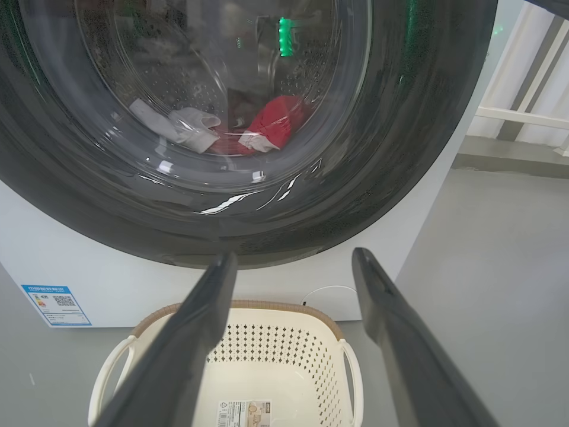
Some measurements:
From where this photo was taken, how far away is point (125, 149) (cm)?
34.3 cm
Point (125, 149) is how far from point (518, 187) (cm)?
149.0 cm
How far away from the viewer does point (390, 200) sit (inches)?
12.6 in
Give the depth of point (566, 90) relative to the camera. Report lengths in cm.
123.7 cm
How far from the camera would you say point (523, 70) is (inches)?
47.6 in
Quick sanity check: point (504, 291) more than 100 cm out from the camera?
no
